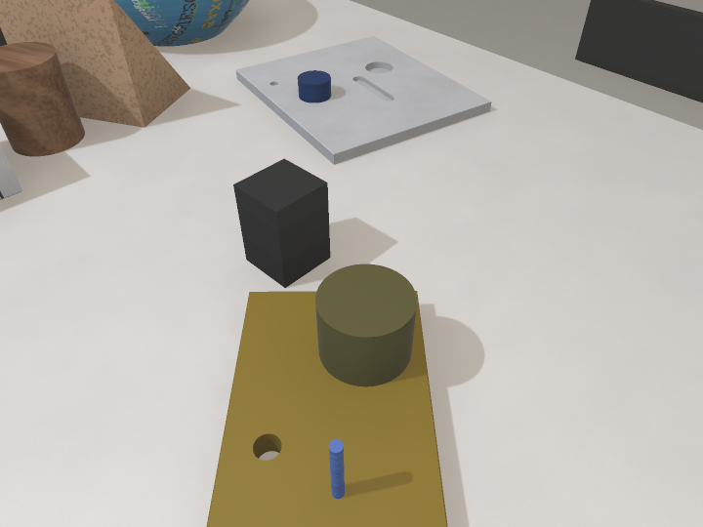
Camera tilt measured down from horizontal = 42 degrees
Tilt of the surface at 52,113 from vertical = 0 degrees
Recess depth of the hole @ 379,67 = 0.5 cm
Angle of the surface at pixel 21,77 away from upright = 0 degrees
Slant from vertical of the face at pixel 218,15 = 38 degrees
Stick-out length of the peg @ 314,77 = 1.4 cm
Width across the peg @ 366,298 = 3.8 cm
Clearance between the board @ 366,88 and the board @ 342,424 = 12.4 cm
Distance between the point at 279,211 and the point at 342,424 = 9.4 cm
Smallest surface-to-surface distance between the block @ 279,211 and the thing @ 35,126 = 17.1 cm
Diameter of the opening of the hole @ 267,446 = 1.0 cm
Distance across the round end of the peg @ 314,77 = 2.4 cm
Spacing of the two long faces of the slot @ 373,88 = 1.0 cm
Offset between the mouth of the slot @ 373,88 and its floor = 0.3 cm
